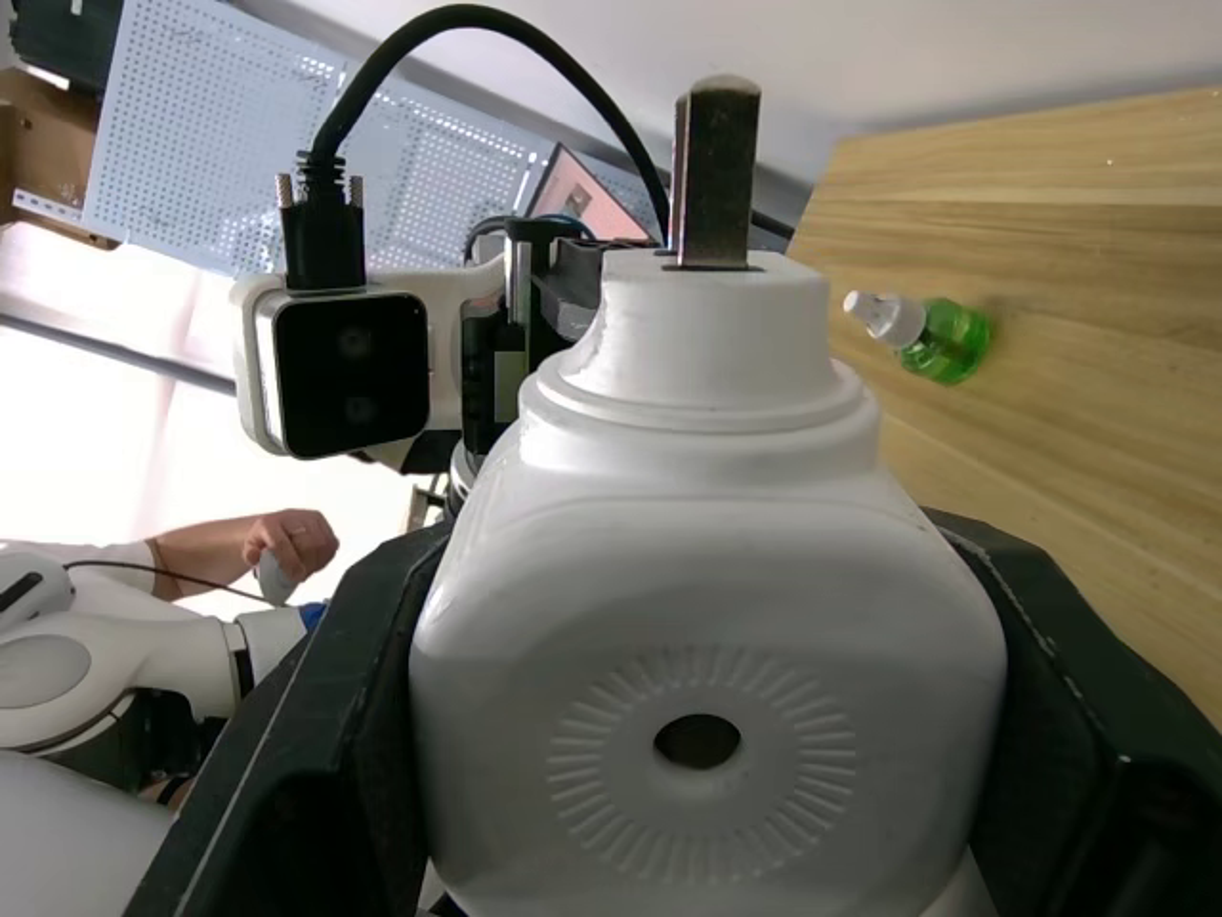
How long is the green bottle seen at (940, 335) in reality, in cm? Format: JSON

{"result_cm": 8.0}

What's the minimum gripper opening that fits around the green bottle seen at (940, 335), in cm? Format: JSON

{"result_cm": 3.5}

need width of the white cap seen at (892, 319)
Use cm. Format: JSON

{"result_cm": 2.4}

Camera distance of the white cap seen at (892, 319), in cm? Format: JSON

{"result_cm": 38.3}

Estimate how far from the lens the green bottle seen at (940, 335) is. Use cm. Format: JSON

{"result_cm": 38.6}

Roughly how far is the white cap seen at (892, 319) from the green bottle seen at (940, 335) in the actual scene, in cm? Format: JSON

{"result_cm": 2.7}

